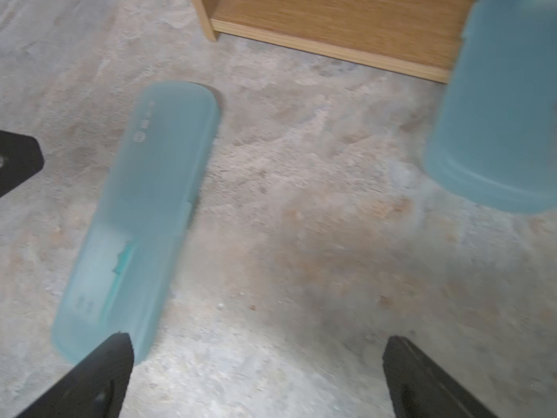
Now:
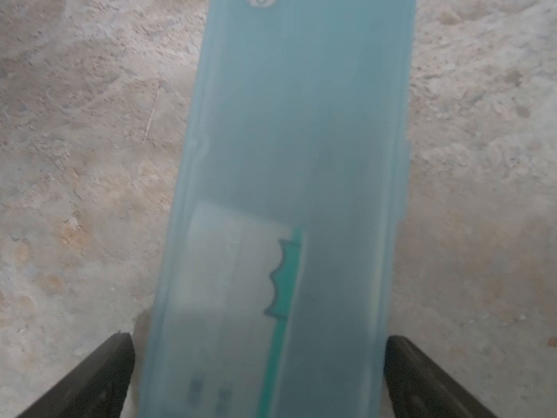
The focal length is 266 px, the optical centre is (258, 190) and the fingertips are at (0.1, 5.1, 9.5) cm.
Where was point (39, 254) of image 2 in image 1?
[41, 242]
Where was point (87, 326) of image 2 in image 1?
[53, 277]
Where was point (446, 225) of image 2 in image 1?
[215, 244]
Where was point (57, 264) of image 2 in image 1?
[47, 247]
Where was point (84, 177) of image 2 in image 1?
[66, 209]
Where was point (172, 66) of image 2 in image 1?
[112, 161]
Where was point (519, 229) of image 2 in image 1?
[249, 249]
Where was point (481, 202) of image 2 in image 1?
[234, 234]
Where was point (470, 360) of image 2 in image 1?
[212, 311]
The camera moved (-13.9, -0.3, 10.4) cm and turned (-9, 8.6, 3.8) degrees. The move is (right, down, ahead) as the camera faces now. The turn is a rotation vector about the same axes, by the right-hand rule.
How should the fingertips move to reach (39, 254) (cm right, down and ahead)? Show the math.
Same point in image 1: (41, 242)
Lens distortion: small
Without the rotation = (41, 242) rotated by (9, -8.6, -3.8) degrees = (-25, 221)
Shift in x = -25 − 39 = -64 px
Pixels from centre = -25 − 258 = -283 px
Depth = (focal length × move right − pixels from centre × move ahead) ÷ shift = (266 × (-13.9) − (-283) × 10.4) ÷ (-64) = (-3697.4 − (-2943.2)) ÷ (-64) = -754.2 ÷ (-64) = 11.8 cm
Right of the camera ≈ -9.7 cm
Down from the camera ≈ 2.6 cm
From the fingertips = (right, down, depth) − fingertips = (-9.7, 2.6, 11.8) − (0.1, 5.1, 9.5) = (-9.8, -2.5, 2.3) cm
Would the fingertips close on that exact spot? no
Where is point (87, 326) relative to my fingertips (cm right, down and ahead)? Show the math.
Same point in image 1: (53, 277)
Lens distortion: small
Without the rotation = (53, 277) rotated by (9, -8.6, -3.8) degrees = (-2, 257)
Shift in x = -2 − 87 = -89 px
Pixels from centre = -2 − 258 = -260 px
Depth = (focal length × move right − pixels from centre × move ahead) ÷ shift = (266 × (-13.9) − (-260) × 10.4) ÷ (-89) = (-3697.4 − (-2704)) ÷ (-89) = -993.4 ÷ (-89) = 11.2 cm
Right of the camera ≈ -7.2 cm
Down from the camera ≈ 5.3 cm
From the fingertips = (right, down, depth) − fingertips = (-7.2, 5.3, 11.2) − (0.1, 5.1, 9.5) = (-7.3, 0.2, 1.7) cm
Would the fingertips close on that exact spot? no
